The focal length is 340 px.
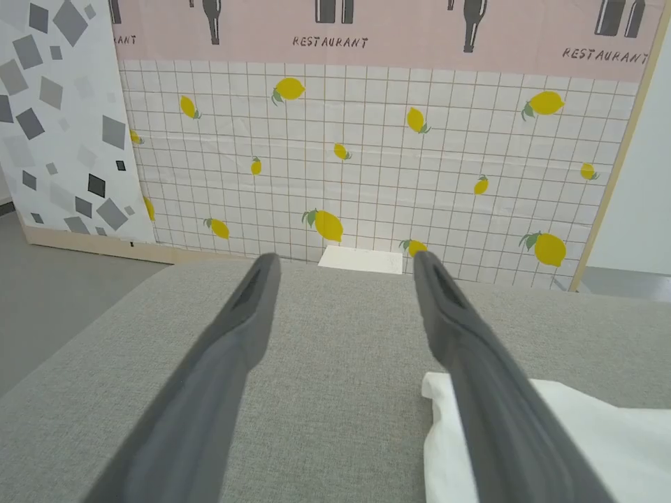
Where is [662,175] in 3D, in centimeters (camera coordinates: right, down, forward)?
(91.9, -21.2, 92.7)

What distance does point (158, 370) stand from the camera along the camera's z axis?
11.87 inches

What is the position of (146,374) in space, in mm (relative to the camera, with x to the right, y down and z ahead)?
(-164, 107, 298)

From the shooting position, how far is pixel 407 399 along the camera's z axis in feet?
0.894

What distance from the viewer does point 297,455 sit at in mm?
234

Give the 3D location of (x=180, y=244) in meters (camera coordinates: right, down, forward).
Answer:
(-0.510, -0.023, 1.123)

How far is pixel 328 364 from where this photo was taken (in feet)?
1.006

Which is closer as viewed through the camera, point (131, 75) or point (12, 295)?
point (131, 75)

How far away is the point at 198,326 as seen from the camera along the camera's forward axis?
356mm

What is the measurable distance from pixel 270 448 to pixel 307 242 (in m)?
0.809

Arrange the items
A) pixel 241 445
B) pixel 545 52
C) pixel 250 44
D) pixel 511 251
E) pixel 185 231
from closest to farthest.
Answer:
pixel 241 445 → pixel 545 52 → pixel 250 44 → pixel 511 251 → pixel 185 231

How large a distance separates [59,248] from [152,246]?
0.448 m

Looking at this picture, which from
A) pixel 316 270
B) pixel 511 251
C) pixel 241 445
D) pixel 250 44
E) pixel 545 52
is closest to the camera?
pixel 241 445

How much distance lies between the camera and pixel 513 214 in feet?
2.888

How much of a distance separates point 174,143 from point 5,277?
774 millimetres

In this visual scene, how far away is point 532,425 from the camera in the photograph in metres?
0.078

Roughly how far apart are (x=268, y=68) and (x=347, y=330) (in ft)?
2.396

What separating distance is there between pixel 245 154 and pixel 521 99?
0.695 m

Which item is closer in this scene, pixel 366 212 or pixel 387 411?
pixel 387 411

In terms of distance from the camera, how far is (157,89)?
2.928ft

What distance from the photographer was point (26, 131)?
3.357 ft

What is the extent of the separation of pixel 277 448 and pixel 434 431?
11.1 centimetres

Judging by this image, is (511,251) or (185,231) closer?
(511,251)
